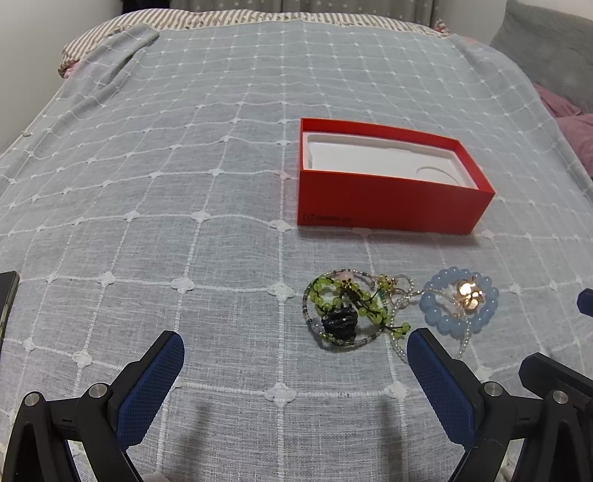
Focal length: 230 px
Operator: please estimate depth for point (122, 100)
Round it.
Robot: Maybe 47 cm.
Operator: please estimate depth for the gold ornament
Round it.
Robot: About 18 cm.
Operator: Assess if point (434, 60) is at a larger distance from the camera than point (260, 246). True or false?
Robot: True
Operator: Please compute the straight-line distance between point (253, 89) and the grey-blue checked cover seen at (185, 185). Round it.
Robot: Roughly 33 cm in a straight line.
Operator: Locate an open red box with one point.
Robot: (389, 200)
